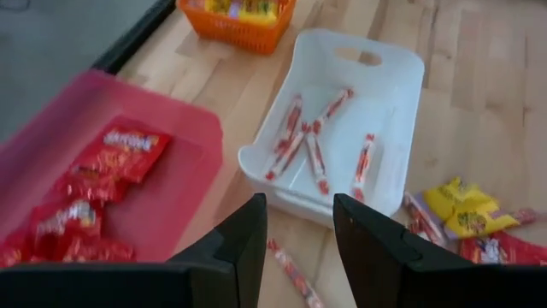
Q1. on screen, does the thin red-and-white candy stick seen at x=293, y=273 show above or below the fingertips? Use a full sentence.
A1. In the picture, the thin red-and-white candy stick seen at x=293, y=273 is below the fingertips.

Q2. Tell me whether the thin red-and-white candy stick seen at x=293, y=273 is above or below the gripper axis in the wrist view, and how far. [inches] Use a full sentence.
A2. The tool-frame vertical offset from the gripper line to the thin red-and-white candy stick seen at x=293, y=273 comes out to 5.3 inches down.

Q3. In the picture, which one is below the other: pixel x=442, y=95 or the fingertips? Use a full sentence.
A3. The fingertips appear below pixel x=442, y=95 in the picture.

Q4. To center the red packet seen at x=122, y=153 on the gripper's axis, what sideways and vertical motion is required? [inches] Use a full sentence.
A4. The gripper should go 7.2 inches to the left and 1.9 inches down.

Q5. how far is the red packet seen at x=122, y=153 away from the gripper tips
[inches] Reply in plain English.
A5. Straight-line range from the fingertips to the red packet seen at x=122, y=153: 10.7 inches.

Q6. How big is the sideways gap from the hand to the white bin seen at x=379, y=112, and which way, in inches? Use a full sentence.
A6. To be in line with the white bin seen at x=379, y=112, the fingertips should slide 4.7 inches to the right.

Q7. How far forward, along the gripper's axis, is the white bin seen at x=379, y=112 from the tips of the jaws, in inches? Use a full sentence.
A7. The axial distance from the jaws to the white bin seen at x=379, y=112 is 9.8 inches.

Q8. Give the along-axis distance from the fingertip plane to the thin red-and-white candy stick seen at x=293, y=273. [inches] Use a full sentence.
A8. Counting only the direction the gripper points, the thin red-and-white candy stick seen at x=293, y=273 is ahead of the jaw tips by 4.3 inches.

